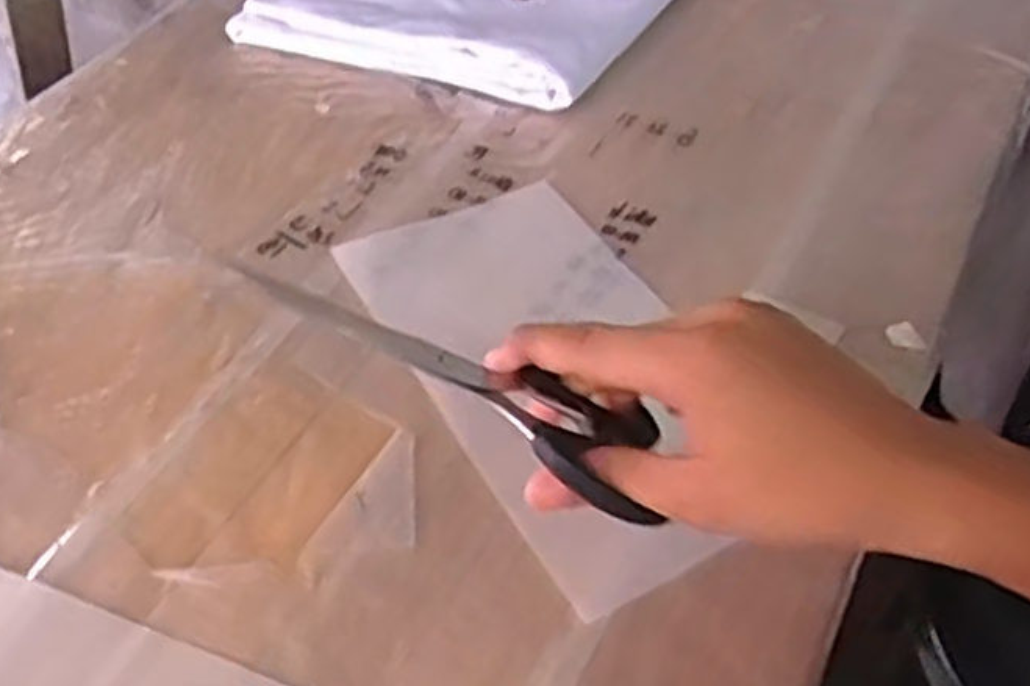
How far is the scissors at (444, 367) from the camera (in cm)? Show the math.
Edges: (243, 262), (645, 525)
True size across the view ≈ 15.6 cm
Size in pixels = √((645 − 243)² + (525 − 262)²) = 480 px
Focal length ≈ 1060 px
Depth = focal length × true size ÷ size in pixels = 1060 × 15.6 ÷ 480 = 34.5 cm
